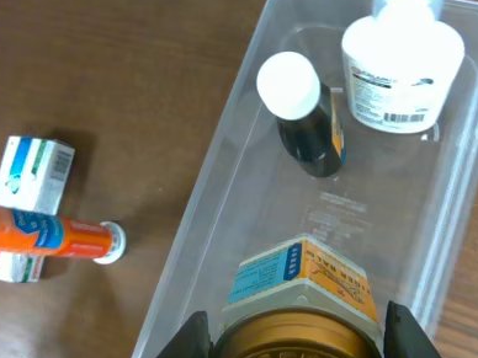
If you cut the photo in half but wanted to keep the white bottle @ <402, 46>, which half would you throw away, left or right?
left
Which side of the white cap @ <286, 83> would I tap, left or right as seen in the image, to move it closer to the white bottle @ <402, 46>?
left
